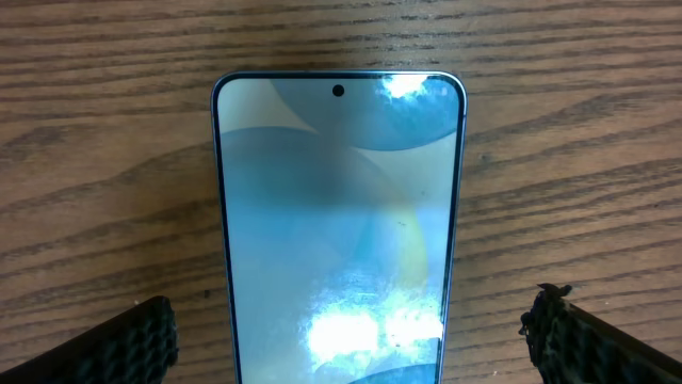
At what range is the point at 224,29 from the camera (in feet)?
0.339

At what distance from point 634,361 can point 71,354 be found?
0.101 meters

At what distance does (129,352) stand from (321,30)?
0.097 m

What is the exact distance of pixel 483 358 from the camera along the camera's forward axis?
0.136 metres

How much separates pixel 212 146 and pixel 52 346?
101 mm

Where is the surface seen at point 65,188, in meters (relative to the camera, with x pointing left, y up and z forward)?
(0.093, 0.002, 0.115)

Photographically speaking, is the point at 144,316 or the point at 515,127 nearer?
the point at 144,316

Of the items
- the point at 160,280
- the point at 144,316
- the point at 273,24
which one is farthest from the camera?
the point at 160,280

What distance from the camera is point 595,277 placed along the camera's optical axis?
127mm

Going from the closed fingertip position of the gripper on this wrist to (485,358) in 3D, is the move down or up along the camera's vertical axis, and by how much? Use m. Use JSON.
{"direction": "down", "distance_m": 0.032}

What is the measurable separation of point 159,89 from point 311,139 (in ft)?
0.166

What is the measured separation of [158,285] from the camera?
12.4 cm

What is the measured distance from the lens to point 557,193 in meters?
0.119

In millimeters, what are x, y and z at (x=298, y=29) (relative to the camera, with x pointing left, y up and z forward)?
(13, 49, 104)

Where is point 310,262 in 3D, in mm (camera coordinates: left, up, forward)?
(10, -23, 114)

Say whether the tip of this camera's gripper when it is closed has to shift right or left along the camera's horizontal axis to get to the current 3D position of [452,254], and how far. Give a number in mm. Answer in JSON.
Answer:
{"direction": "right", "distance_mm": 38}

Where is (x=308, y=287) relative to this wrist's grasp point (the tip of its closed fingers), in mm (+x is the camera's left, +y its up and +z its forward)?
(10, 2, 21)

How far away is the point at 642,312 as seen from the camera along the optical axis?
5.18 inches

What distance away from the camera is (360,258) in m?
0.114

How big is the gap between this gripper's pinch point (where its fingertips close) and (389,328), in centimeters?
3.4

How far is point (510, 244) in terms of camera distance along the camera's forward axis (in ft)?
0.404

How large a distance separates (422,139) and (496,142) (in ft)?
0.093

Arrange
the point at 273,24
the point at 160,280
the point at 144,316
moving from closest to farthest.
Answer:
the point at 144,316, the point at 273,24, the point at 160,280

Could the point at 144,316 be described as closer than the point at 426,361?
Yes

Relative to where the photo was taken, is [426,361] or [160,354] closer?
[160,354]

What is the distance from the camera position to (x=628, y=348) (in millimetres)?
65

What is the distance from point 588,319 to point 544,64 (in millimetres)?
76
